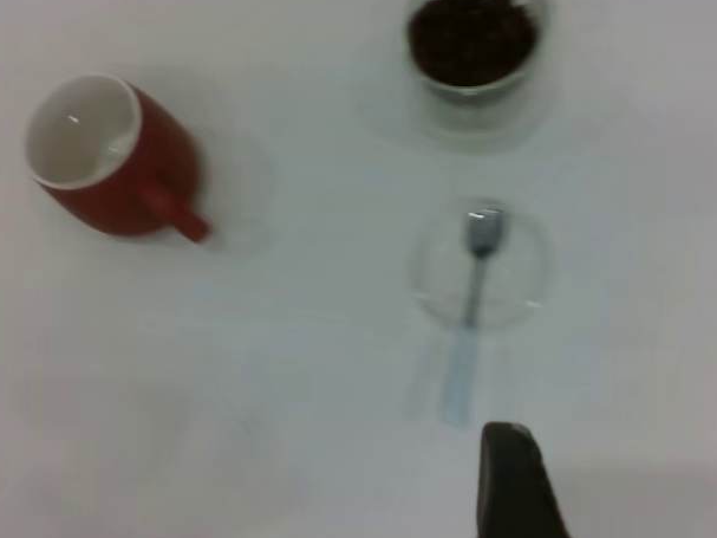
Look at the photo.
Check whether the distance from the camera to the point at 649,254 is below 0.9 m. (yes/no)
yes
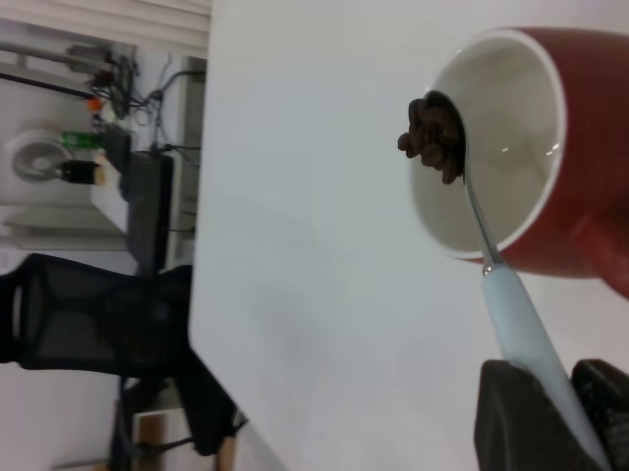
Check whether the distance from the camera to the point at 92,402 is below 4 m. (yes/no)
yes
